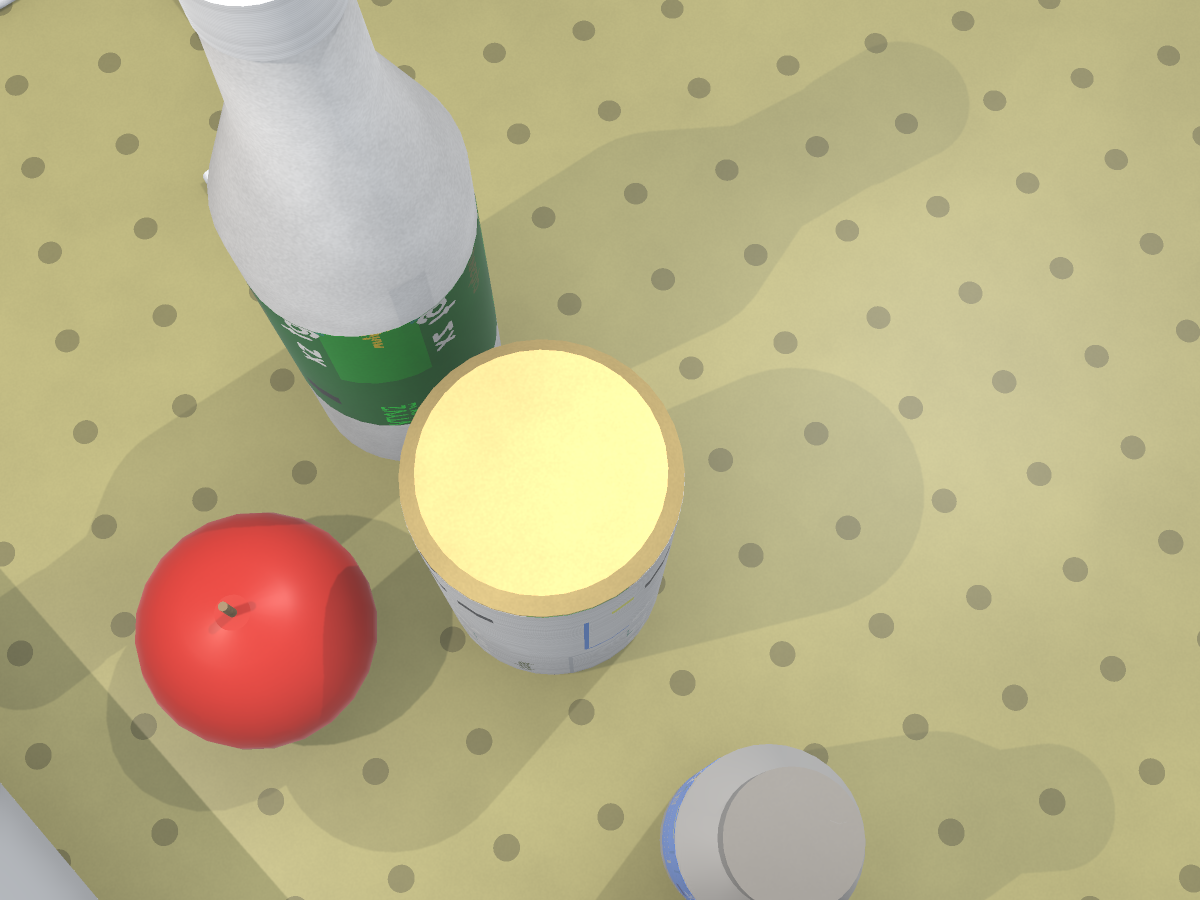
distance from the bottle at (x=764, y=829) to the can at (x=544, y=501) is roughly 9 cm
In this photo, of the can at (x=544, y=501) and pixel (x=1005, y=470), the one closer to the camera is the can at (x=544, y=501).
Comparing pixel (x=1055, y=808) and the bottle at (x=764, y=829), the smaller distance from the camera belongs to the bottle at (x=764, y=829).
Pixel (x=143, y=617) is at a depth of 39 cm.
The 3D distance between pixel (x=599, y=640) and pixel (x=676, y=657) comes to 6 cm.
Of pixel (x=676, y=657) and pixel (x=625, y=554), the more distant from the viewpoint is pixel (x=676, y=657).
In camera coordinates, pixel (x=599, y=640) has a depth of 38 cm.
